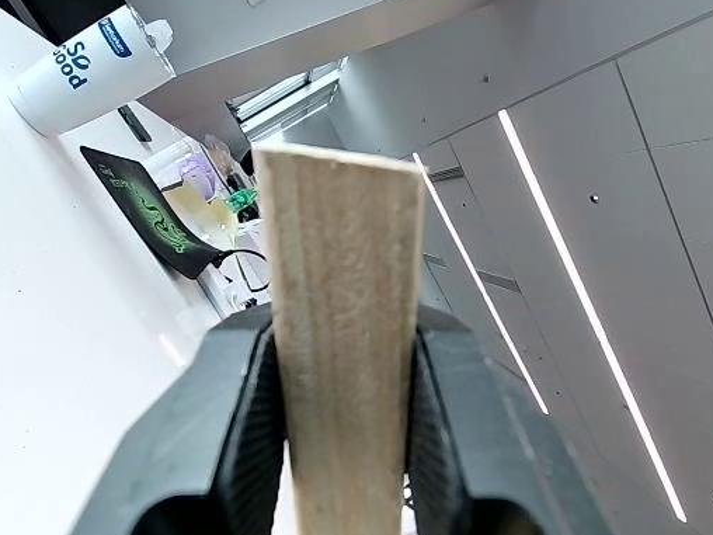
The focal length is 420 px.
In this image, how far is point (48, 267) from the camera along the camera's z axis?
351 millimetres

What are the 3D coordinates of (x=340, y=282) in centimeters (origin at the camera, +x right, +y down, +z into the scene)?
(-0.3, 0.3, 6.7)

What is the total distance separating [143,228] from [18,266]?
33.5 centimetres

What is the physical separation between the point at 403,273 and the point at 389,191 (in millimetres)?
13

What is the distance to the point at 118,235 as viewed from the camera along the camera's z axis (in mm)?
534

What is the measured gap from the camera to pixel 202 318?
0.67 meters

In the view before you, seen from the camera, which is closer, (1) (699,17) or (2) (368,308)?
(2) (368,308)

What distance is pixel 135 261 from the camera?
53.6 centimetres

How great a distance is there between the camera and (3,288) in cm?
28.7

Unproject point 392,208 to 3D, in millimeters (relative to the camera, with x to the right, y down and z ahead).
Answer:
(5, -9, 64)

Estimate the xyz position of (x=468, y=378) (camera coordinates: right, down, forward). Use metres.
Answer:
(0.016, 0.016, 0.063)

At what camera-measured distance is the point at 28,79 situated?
1.530ft

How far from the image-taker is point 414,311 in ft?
0.23

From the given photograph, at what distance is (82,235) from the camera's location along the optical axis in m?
0.44

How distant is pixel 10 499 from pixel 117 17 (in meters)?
0.48

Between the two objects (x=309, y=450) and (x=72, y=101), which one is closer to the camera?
(x=309, y=450)

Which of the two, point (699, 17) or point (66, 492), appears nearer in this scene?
point (66, 492)

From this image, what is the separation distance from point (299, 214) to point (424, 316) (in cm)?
3.1

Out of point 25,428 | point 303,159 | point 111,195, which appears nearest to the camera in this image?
point 303,159

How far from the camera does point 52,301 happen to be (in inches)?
12.96

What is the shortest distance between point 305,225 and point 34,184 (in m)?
0.46

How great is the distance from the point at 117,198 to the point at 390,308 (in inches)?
25.54

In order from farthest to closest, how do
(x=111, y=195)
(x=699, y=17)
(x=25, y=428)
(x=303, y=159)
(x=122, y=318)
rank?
(x=699, y=17) > (x=111, y=195) > (x=122, y=318) > (x=25, y=428) > (x=303, y=159)
